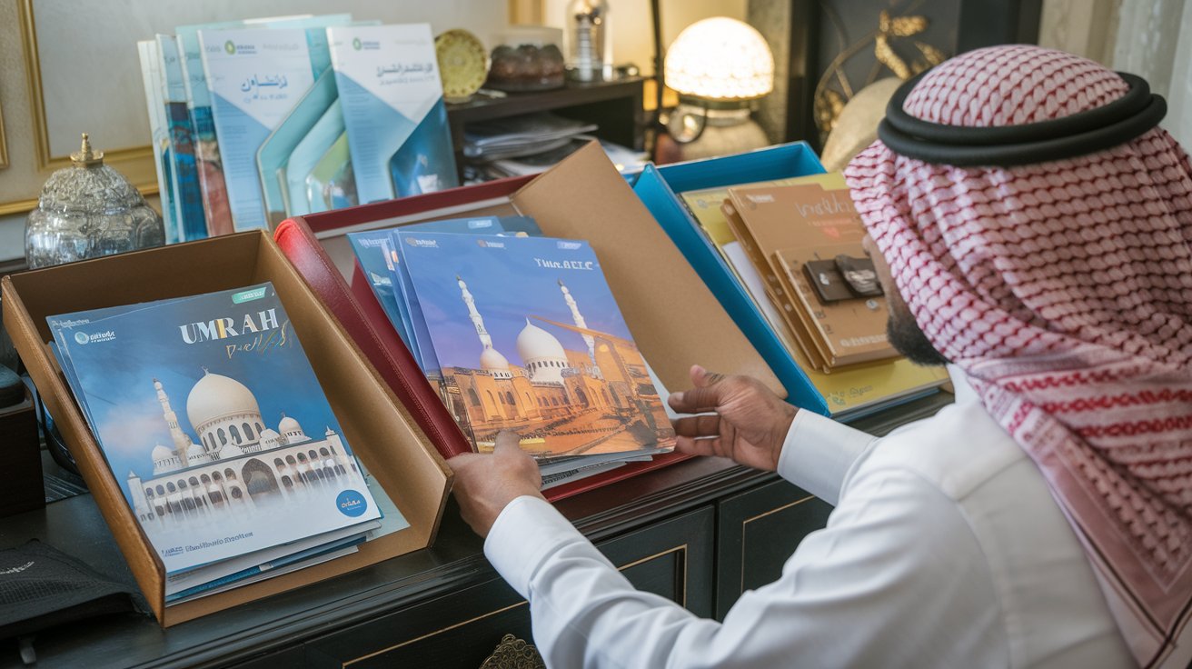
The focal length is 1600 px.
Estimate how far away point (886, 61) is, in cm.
307.4
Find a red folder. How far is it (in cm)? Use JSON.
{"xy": [385, 334], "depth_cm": 166.2}
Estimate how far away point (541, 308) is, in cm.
170.3
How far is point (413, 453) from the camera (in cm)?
153.0
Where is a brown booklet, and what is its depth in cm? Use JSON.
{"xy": [787, 279], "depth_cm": 186.5}
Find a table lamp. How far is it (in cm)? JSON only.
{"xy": [718, 87], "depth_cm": 286.4}
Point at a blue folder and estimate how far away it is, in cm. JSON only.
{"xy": [707, 254], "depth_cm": 188.1}
